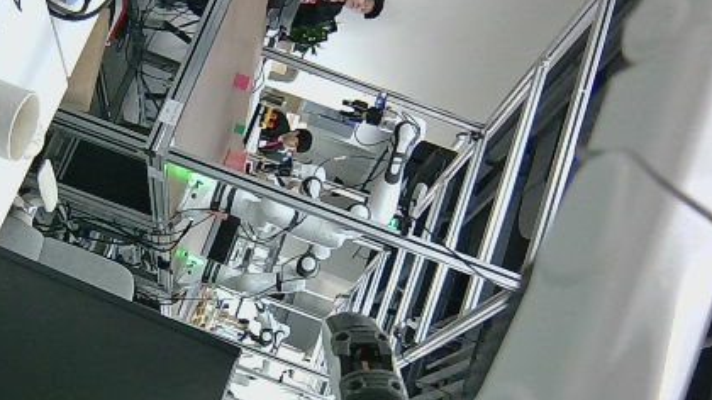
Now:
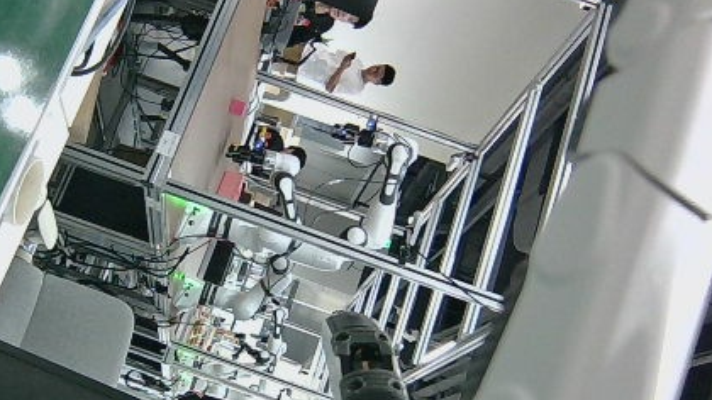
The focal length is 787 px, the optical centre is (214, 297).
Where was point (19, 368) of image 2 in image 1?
[5, 266]
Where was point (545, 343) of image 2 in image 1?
on the gripper
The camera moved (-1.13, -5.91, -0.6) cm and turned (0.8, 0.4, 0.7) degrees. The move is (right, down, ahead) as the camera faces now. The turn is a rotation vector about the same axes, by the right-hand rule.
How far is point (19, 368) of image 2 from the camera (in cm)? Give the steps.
In image 1: (5, 266)
Lens distortion: small
Corrected for the turn = (5, 266) rotated by (-0.8, -0.4, -0.7) degrees = (-1, 280)
Parallax in y = 280 - 368 = -88 px
Pixels from centre = 280 - 297 = -17 px
Depth = (focal length * move down - pixels from centre * move ahead) / parallax = (787 * (-5.91) - (-17) * (-0.6)) / (-88) = (-4651.17 - 10.2) / (-88) = -4661.37 / (-88) = 53.0 cm
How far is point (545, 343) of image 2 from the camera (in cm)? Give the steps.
In image 1: it moves with the camera, so can't triangulate
Depth: about 8.0 cm
